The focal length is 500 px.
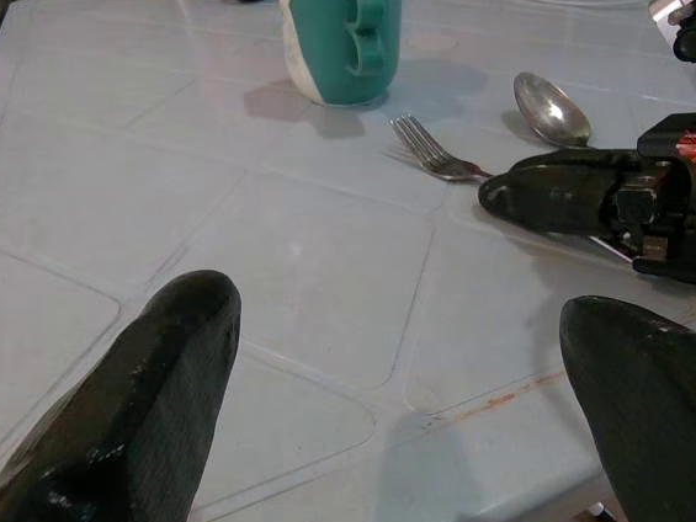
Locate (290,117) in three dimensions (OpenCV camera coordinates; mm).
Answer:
(-38, -95, 335)

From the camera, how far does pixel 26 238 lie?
0.242 m

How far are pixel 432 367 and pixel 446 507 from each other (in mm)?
49

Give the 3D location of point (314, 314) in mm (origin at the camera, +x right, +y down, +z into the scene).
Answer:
(-13, 21, 196)

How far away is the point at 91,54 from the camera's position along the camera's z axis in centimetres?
45.9

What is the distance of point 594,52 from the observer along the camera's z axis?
16.90 inches

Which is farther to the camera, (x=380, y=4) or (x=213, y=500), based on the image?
(x=380, y=4)

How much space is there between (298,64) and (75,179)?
0.150m

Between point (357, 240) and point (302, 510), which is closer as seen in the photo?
point (302, 510)

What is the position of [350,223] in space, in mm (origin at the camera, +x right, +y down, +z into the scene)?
(1, -18, 242)

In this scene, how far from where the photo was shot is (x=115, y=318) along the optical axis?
19.8 cm

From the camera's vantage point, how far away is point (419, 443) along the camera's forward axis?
154mm

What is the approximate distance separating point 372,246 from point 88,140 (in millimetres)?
209

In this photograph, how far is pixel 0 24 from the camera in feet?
1.909

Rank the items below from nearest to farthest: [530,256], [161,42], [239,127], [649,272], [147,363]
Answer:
[147,363] < [649,272] < [530,256] < [239,127] < [161,42]

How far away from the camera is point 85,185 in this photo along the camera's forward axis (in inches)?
10.97

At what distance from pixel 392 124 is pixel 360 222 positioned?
0.106m

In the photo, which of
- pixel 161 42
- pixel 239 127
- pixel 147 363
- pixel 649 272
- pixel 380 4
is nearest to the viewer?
pixel 147 363

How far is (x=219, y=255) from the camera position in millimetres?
226

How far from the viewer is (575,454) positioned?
14.9 cm

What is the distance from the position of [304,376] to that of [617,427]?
0.370ft

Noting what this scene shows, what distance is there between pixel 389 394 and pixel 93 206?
188 millimetres

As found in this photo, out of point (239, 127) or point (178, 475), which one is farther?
point (239, 127)
